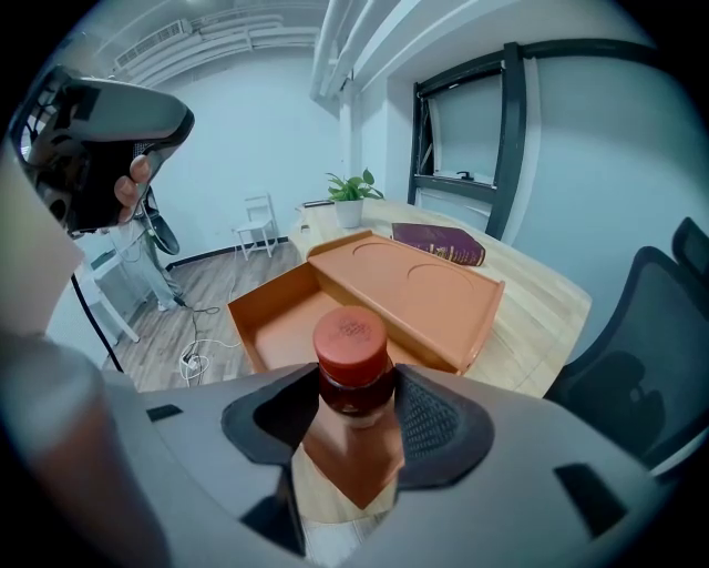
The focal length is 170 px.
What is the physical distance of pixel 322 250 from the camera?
0.260m

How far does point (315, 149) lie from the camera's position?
6.021 feet

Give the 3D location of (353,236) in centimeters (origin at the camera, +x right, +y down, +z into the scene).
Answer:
(-0.6, -8.3, 29.4)

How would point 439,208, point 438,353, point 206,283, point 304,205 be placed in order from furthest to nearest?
point 206,283, point 439,208, point 304,205, point 438,353

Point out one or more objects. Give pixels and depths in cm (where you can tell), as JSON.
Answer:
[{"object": "red screw cap", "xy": [352, 361], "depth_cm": 7.4}, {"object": "flat orange lid", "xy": [412, 292], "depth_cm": 17.9}, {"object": "pale wooden counter", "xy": [537, 301]}]

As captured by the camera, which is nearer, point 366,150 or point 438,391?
point 438,391

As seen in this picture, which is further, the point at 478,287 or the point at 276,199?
the point at 276,199

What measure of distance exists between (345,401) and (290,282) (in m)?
0.192

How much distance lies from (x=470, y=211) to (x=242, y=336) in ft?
4.373

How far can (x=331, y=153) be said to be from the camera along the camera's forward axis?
1925mm

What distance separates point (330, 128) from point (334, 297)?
2.547m

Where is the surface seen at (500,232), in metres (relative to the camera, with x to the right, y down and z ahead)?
(0.805, -0.286, 0.756)

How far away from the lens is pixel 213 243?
2.090 metres

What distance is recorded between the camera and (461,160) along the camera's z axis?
3.349 feet

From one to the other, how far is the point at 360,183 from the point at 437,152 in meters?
1.253

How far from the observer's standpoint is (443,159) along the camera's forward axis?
1184 millimetres

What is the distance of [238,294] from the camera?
146.6cm

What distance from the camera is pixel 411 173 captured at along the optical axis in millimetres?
1352
